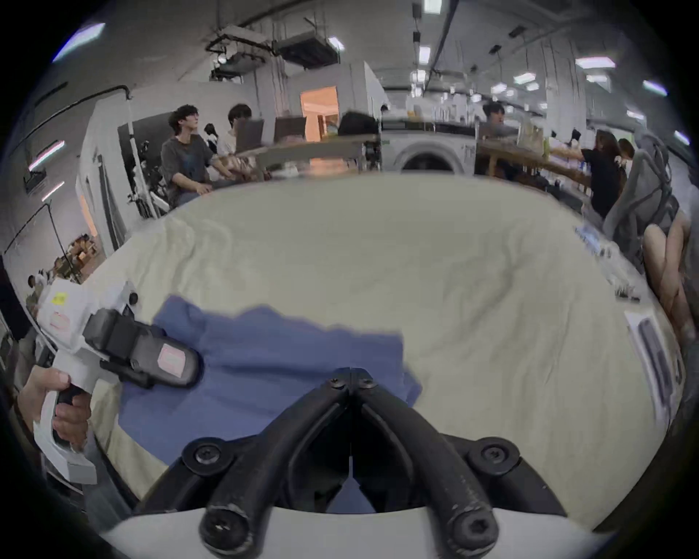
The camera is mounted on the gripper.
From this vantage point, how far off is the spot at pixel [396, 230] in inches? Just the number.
16.7
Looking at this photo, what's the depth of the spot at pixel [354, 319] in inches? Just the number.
9.5
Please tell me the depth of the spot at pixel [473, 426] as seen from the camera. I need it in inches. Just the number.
5.1
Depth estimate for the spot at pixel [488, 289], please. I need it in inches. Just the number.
10.2
